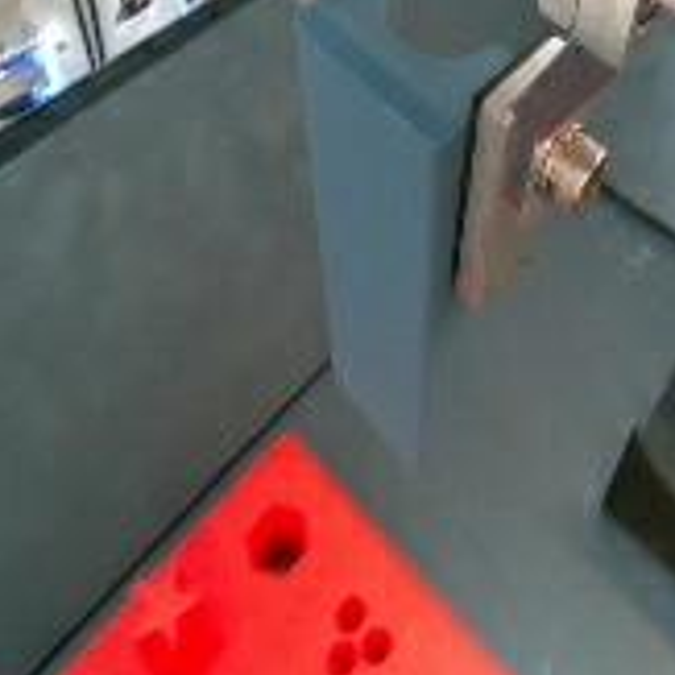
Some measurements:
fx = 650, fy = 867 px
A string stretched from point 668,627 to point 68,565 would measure 38.9 cm.
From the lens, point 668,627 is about 41.1 cm away.
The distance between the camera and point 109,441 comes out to 43.8 cm.
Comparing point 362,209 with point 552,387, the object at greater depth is point 552,387.
